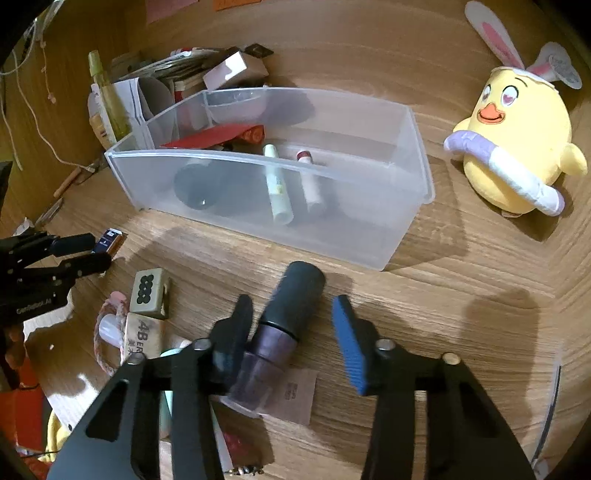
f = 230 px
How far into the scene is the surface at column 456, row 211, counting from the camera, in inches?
roughly 7.4 inches

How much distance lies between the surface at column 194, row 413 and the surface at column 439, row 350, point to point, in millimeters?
roughly 140 millimeters

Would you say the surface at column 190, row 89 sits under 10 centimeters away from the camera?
no

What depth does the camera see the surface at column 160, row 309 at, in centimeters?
roughly 12.8 centimeters

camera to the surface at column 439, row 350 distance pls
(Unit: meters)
roughly 0.112 meters

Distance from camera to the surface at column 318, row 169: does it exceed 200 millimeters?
no

